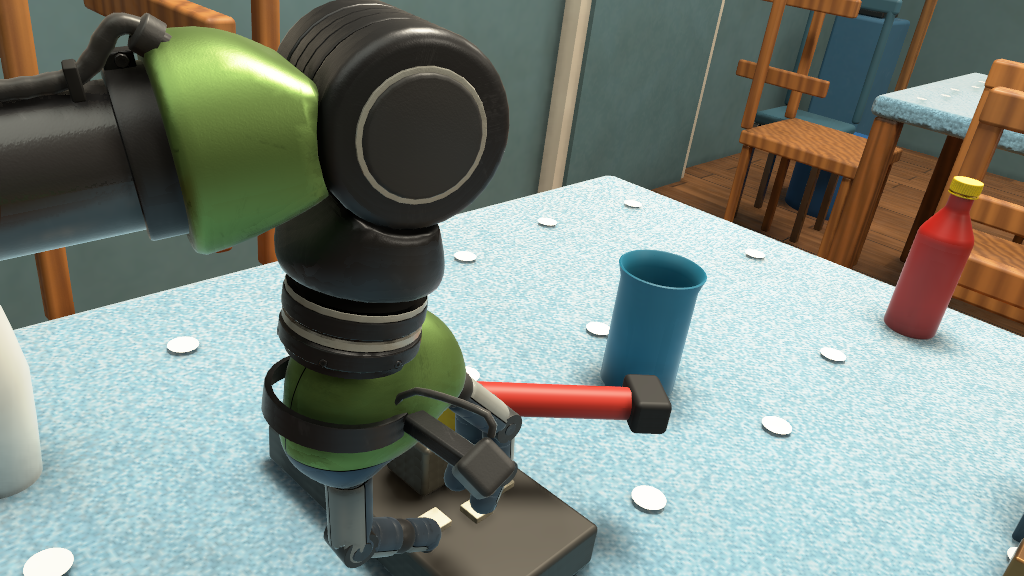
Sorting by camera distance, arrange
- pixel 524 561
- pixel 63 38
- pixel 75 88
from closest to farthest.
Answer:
pixel 75 88 → pixel 524 561 → pixel 63 38

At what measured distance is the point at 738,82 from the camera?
4.010 m

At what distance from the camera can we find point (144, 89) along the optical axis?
0.238 m

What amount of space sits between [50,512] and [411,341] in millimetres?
336

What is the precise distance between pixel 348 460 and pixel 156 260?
193.1 cm

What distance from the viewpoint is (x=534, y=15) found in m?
2.719

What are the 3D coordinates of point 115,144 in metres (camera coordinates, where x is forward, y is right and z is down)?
(0.235, -0.120, -0.043)

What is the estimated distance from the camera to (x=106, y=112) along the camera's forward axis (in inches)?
9.29

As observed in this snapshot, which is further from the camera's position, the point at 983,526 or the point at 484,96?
the point at 983,526

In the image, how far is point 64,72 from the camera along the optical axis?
22.9 cm

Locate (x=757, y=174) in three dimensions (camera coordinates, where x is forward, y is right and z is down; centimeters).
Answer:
(402.3, 126.9, -58.7)

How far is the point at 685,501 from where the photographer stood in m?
0.585

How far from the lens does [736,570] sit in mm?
529

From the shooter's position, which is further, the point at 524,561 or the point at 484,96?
the point at 524,561

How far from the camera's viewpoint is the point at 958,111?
2.138 metres

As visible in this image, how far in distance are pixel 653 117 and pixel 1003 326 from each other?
1.549 metres

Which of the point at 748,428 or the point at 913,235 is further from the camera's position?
the point at 913,235

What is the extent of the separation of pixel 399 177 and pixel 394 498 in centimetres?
29.6

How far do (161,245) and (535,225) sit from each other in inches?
54.73

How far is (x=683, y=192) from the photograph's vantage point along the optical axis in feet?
11.867

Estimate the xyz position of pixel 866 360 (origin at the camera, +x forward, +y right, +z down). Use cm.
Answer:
(81.5, 37.1, 7.6)

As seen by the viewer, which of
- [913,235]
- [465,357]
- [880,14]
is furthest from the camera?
[880,14]

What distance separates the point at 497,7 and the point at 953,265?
6.681 ft
